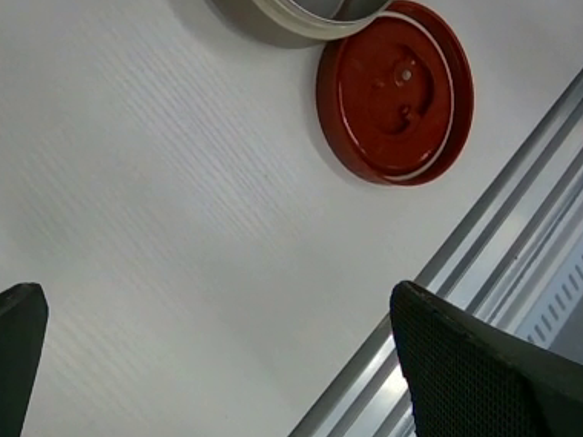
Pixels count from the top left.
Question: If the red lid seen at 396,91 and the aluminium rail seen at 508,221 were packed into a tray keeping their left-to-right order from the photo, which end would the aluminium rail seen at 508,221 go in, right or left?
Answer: Right.

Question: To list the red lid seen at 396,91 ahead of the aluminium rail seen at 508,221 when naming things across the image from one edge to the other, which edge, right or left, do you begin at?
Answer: Left.

